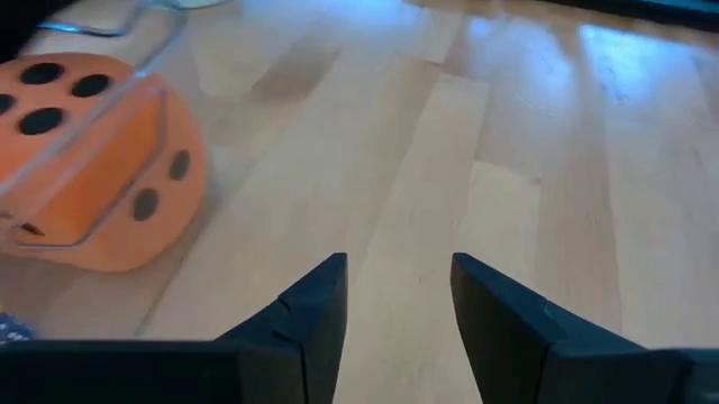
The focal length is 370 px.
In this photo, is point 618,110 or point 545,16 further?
point 545,16

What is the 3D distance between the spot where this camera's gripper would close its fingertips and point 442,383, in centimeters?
10.3

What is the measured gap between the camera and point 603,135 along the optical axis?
31.0cm

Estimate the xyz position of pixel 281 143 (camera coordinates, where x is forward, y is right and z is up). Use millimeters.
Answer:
(284, -64, 49)

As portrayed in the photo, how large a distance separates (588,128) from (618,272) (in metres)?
0.146

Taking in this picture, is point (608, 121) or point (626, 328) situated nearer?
point (626, 328)

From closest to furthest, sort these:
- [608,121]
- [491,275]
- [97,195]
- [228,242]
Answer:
[491,275], [97,195], [228,242], [608,121]

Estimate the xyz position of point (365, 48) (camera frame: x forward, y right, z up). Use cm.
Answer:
(38.1, 0.3, 16.5)

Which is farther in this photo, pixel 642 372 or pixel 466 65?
pixel 466 65

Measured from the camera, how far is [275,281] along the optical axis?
21.1 cm

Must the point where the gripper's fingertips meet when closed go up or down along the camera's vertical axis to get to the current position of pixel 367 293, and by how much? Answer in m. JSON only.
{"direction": "down", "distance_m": 0.031}

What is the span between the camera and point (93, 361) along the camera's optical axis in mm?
37

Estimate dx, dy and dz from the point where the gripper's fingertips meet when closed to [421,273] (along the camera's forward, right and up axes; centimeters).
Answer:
(10.9, 2.5, -2.2)

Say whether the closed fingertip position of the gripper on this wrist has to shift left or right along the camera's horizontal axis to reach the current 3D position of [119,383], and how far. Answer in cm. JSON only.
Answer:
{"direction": "left", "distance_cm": 3.6}

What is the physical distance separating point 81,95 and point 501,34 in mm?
406

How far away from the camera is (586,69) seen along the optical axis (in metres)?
0.374

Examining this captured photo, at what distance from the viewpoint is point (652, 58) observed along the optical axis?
0.391 metres

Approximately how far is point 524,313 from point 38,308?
0.240m

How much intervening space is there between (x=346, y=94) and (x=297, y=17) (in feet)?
0.531

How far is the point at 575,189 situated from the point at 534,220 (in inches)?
2.02

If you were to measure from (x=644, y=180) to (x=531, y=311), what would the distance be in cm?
28.2

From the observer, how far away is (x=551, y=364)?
5.7 centimetres

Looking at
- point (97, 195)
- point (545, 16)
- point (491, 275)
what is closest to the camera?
point (491, 275)

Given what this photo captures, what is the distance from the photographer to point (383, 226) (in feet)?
0.788

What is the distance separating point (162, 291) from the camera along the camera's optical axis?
0.666 feet

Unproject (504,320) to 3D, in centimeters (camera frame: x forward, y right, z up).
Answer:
(7.2, 2.8, -2.3)

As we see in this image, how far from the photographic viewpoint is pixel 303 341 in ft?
0.197
